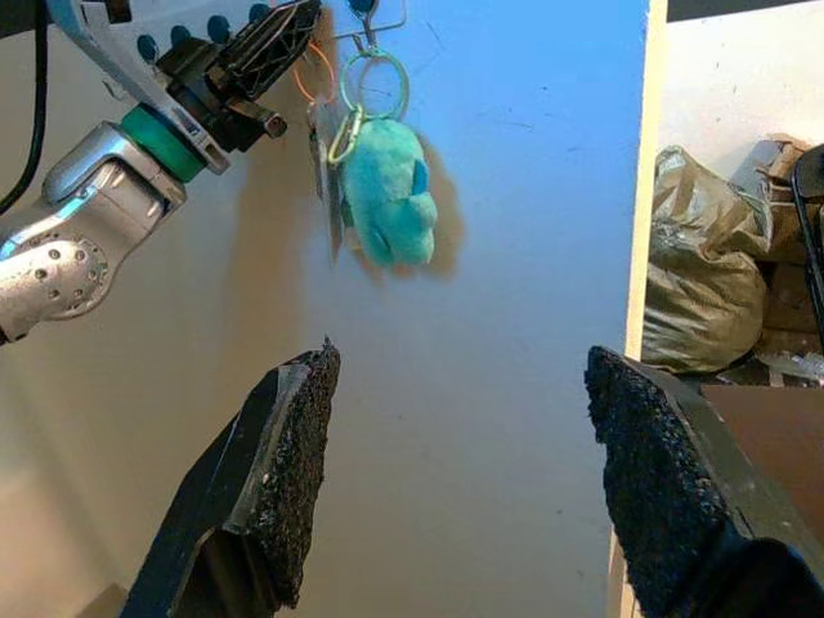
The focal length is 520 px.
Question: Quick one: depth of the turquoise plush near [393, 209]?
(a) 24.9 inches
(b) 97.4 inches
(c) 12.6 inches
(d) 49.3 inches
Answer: (c) 12.6 inches

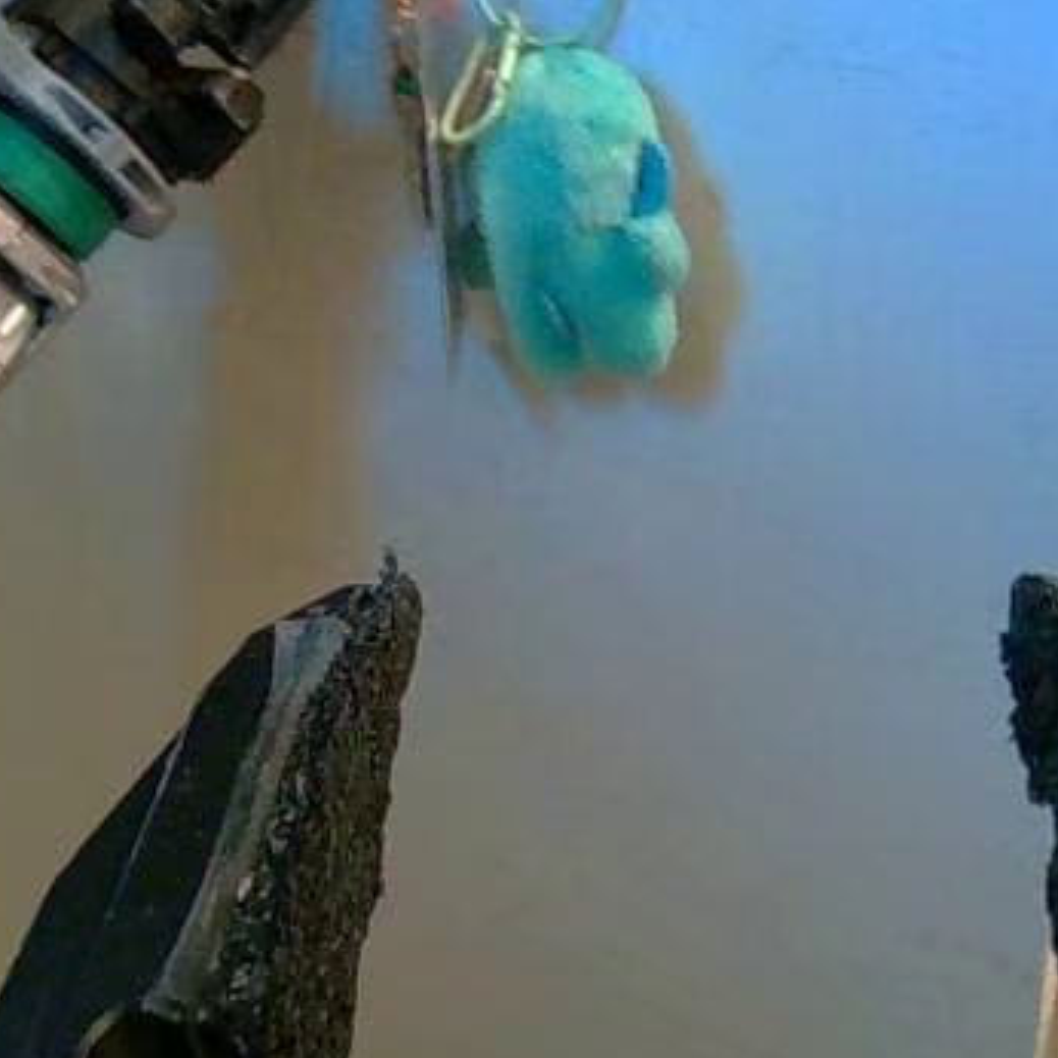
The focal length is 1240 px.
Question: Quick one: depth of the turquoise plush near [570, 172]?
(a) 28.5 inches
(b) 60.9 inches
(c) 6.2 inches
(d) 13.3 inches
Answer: (d) 13.3 inches

